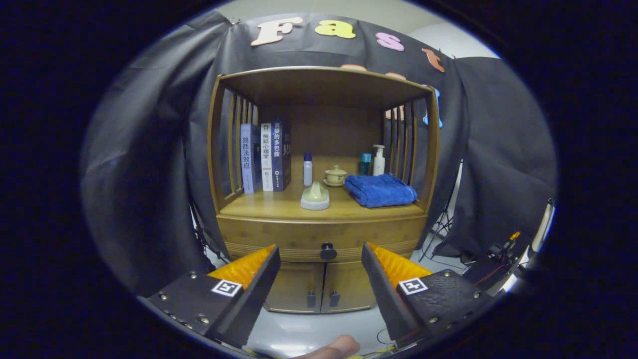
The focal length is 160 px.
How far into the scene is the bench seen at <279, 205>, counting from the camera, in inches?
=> 16.2 in.
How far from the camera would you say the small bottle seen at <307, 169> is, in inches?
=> 22.7 in.
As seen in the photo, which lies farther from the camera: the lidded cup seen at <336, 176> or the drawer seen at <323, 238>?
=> The lidded cup.
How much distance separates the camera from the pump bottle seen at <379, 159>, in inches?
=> 24.0 in.
